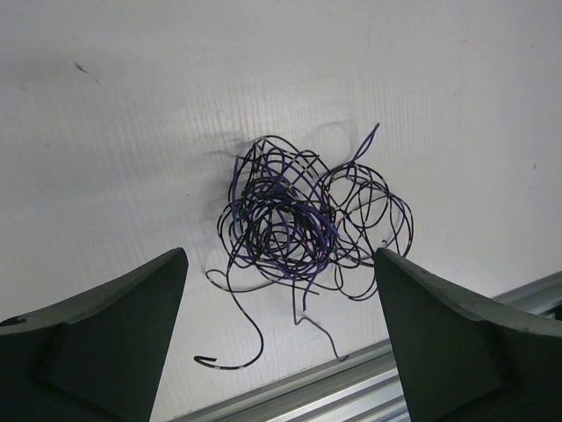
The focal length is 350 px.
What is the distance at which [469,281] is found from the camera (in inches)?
14.35

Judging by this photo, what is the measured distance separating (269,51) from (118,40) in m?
0.097

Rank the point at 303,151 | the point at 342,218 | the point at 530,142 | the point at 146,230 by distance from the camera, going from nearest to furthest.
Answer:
the point at 146,230
the point at 303,151
the point at 342,218
the point at 530,142

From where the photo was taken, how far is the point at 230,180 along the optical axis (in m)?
0.252

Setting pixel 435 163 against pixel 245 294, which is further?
pixel 435 163

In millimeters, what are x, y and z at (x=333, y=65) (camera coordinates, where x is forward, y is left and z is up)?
(259, -38, 114)

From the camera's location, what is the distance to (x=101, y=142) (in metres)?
0.218

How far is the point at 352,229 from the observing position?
29.7 centimetres

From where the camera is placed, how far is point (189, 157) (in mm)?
239

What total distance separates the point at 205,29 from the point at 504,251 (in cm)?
36.5

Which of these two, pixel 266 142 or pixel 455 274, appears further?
pixel 455 274

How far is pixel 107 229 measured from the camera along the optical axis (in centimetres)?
23.1

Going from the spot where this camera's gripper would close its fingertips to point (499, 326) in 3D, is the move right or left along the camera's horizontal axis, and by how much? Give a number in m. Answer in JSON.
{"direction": "right", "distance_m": 0.044}

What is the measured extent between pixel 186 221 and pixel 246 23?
0.143m

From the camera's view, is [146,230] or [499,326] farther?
[146,230]

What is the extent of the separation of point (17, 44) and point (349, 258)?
0.272m

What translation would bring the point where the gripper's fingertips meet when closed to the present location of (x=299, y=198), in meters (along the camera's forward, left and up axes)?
(0.123, -0.015, 0.032)

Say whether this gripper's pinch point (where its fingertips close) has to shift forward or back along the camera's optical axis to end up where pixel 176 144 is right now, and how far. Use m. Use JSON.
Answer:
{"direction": "forward", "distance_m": 0.084}

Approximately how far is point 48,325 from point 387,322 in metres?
0.111

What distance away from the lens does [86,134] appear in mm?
215

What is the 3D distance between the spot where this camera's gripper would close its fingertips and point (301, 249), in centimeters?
13.4

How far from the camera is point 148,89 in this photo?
0.221m

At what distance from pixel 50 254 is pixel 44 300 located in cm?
3.2

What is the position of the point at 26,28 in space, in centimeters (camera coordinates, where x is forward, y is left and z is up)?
(19.4, 14.5, 10.6)

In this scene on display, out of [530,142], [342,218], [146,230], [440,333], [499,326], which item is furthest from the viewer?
[530,142]

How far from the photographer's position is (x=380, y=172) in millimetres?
294

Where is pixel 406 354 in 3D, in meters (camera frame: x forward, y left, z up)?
(0.113, -0.041, -0.045)
